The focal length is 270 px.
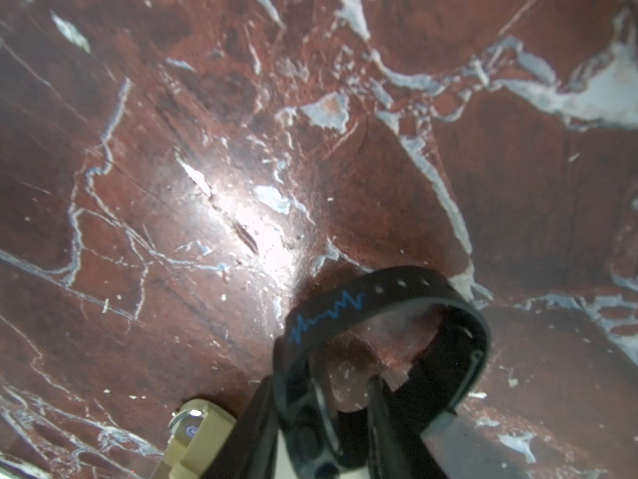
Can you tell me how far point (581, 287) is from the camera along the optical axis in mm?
92

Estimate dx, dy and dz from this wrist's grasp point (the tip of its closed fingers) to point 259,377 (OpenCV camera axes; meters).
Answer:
(-0.030, 0.013, 0.035)

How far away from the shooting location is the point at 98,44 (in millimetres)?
79

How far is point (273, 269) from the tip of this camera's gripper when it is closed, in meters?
0.04

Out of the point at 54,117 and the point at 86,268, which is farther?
the point at 86,268

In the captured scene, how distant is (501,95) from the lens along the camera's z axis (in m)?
0.07

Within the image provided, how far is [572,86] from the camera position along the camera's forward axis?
0.228 ft

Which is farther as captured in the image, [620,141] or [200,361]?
[200,361]

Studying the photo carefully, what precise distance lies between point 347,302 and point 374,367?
0.05 m

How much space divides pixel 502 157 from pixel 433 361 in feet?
0.24

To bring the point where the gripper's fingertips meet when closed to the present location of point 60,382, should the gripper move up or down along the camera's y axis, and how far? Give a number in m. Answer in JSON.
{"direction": "down", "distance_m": 0.025}

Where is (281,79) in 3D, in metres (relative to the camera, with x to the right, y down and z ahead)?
(-0.011, -0.043, 0.077)

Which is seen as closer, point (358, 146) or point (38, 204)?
point (358, 146)

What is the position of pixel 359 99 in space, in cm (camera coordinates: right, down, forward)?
(1.2, -3.7, 7.7)

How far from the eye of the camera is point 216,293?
0.370 feet

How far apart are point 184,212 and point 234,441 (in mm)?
70

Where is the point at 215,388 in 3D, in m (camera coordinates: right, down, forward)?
(-0.053, 0.070, 0.138)

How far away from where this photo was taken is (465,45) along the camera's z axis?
69 millimetres

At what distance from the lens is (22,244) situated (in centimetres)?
11.5

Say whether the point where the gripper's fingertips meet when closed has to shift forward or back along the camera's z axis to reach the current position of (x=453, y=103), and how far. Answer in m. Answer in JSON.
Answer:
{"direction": "back", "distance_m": 0.021}

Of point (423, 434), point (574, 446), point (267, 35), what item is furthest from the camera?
point (574, 446)

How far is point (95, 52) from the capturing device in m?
0.08

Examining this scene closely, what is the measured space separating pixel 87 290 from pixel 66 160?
0.06 meters

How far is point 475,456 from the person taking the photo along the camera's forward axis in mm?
136

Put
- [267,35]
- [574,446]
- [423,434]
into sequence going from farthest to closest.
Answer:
[574,446]
[423,434]
[267,35]

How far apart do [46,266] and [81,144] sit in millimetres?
61
